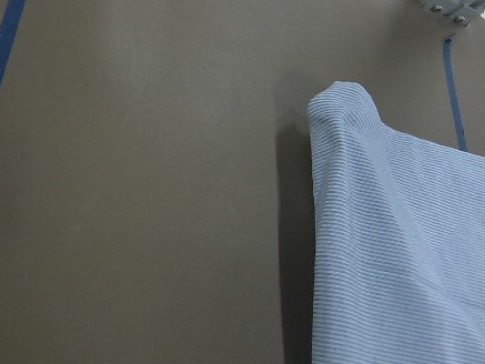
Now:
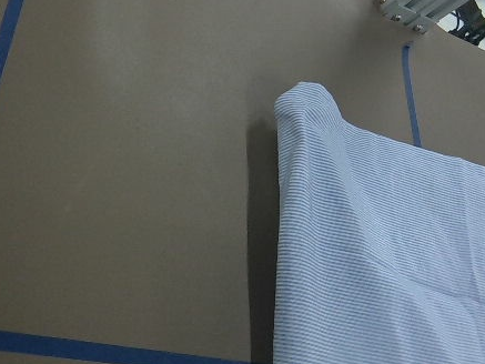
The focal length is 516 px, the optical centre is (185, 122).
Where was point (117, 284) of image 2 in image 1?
[133, 315]
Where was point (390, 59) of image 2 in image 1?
[430, 54]
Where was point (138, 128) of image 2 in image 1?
[156, 135]
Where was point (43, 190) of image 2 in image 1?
[50, 208]
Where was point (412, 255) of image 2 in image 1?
[462, 274]
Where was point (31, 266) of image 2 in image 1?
[36, 297]
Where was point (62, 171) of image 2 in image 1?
[71, 186]
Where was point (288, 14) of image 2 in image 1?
[318, 6]
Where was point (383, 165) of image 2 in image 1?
[427, 172]
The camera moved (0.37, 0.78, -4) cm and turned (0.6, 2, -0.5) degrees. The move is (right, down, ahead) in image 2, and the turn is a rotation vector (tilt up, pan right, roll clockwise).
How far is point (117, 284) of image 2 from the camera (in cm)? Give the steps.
Same point in image 1: (133, 315)
Lens distortion: small
Without the rotation = (133, 315) rotated by (-0.6, -2, 0.5) degrees = (113, 321)
Parallax in y = 321 - 284 = 37 px
Pixels from centre = 321 - 122 = 199 px
Depth = (focal length · move down - pixels from centre · move ahead) / parallax = (516 · 0.78 - 199 · (-4)) / 37 = (402.48 - (-796)) / 37 = 1198.48 / 37 = 32.4 cm
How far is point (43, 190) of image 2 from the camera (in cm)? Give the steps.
Same point in image 1: (50, 208)
Lens distortion: small
Without the rotation = (50, 208) rotated by (-0.6, -2, 0.5) degrees = (30, 213)
Parallax in y = 213 - 190 = 23 px
Pixels from centre = 213 - 122 = 91 px
Depth = (focal length · move down - pixels from centre · move ahead) / parallax = (516 · 0.78 - 91 · (-4)) / 23 = (402.48 - (-364)) / 23 = 766.48 / 23 = 33.3 cm
